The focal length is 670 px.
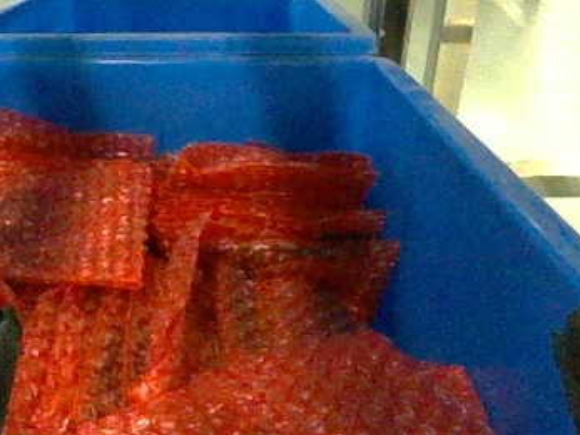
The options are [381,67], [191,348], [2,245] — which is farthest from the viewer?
[381,67]

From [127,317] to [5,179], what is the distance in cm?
15.5

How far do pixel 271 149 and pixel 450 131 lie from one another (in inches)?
5.02

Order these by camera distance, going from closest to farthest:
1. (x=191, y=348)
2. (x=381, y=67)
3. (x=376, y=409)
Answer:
1. (x=376, y=409)
2. (x=191, y=348)
3. (x=381, y=67)

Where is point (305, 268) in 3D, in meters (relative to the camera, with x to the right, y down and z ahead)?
(0.008, 0.031, 0.418)

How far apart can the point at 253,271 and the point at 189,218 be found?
0.05 m

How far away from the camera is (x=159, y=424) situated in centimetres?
25.9

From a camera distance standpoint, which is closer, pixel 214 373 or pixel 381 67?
pixel 214 373

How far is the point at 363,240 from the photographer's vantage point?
436 mm

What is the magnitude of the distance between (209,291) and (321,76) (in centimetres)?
20.7

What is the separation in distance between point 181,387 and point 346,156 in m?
0.22

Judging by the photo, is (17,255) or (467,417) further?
(17,255)

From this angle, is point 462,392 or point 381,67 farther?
point 381,67

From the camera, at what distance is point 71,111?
1.625ft

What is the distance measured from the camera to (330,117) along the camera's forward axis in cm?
52.5

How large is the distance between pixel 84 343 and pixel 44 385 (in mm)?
35

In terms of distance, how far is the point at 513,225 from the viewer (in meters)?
0.28

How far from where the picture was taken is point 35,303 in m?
0.34

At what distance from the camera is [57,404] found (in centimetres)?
27.7

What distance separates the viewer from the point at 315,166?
0.44 meters

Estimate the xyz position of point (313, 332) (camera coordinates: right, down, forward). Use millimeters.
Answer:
(12, 62, 373)

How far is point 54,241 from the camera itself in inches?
14.60

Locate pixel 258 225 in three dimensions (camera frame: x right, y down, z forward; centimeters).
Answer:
(-2.0, 0.4, 41.8)
